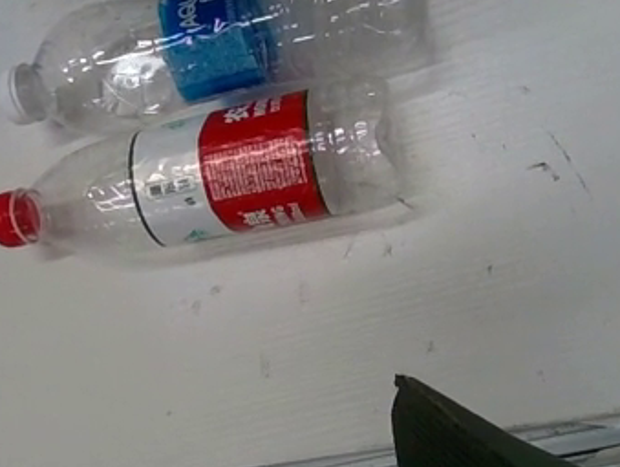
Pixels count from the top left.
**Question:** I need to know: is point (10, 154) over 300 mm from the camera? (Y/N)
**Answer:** Y.

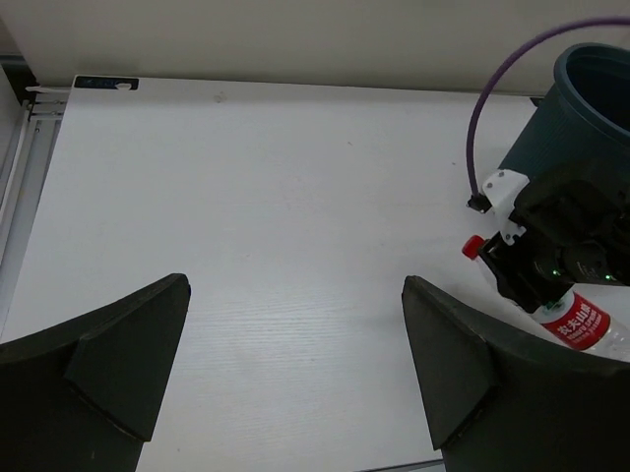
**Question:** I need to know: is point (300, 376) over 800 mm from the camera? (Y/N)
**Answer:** N.

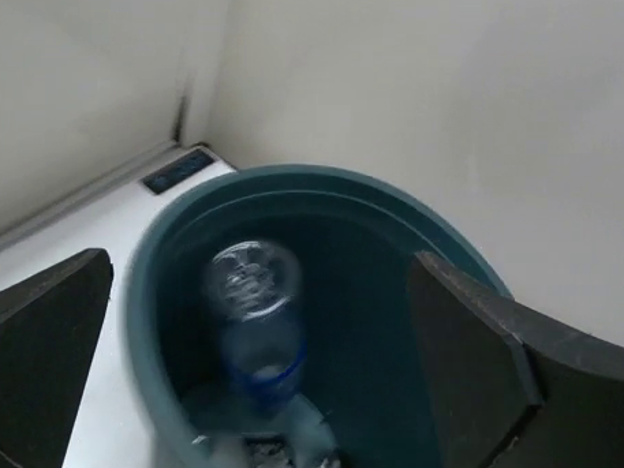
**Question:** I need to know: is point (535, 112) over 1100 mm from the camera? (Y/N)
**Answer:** N.

